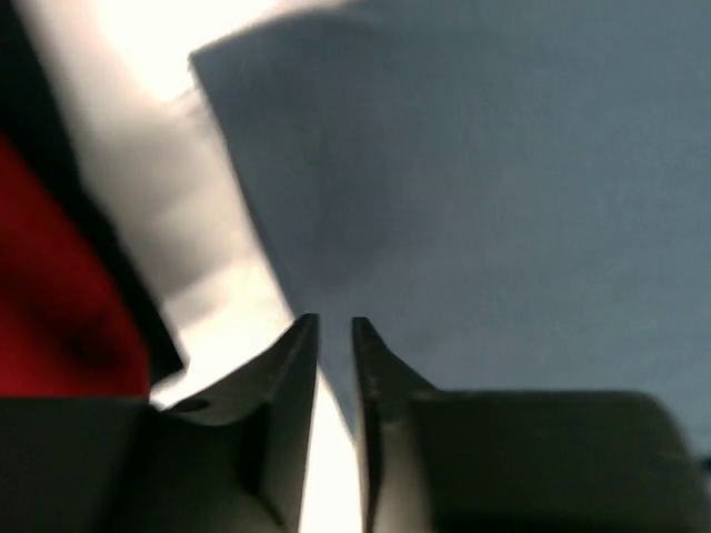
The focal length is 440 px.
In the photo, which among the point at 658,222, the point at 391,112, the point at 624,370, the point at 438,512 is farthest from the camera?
the point at 624,370

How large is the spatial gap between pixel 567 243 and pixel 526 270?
18mm

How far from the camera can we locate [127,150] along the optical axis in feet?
0.447

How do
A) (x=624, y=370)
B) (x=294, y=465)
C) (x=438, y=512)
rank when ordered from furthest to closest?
1. (x=624, y=370)
2. (x=294, y=465)
3. (x=438, y=512)

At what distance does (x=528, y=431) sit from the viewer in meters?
0.033

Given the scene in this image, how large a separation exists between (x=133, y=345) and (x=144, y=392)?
0.043 feet

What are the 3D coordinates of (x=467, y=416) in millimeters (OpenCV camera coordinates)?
(9, 11, 34)

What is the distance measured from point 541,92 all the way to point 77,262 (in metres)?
0.142

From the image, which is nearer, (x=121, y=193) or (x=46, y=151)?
(x=46, y=151)

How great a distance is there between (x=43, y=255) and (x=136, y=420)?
0.084m

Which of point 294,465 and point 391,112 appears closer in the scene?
point 294,465

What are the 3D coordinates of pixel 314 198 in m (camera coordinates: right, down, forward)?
(-0.012, -0.026, 0.150)

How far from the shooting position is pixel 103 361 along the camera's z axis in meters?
0.102

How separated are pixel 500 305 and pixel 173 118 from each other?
0.464 feet

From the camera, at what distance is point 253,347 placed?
0.603 ft

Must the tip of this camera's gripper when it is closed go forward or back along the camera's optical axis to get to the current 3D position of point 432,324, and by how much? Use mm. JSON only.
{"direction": "forward", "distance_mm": 36}

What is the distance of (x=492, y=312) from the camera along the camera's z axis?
0.604 feet

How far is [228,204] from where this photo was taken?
149 millimetres

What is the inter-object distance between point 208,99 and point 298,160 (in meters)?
0.033

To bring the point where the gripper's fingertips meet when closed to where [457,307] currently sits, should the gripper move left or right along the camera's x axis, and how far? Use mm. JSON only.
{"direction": "right", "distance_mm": 50}

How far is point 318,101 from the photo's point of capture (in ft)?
0.438

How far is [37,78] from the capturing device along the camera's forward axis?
0.114 m

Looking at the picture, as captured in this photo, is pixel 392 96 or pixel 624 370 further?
pixel 624 370

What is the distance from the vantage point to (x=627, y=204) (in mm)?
161

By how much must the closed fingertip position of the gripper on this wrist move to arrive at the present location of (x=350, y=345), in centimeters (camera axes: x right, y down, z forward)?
(0.5, 1.4, 3.8)

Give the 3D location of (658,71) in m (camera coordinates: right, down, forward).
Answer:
(0.097, -0.064, 0.135)

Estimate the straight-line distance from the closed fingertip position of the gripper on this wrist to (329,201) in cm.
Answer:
4.2
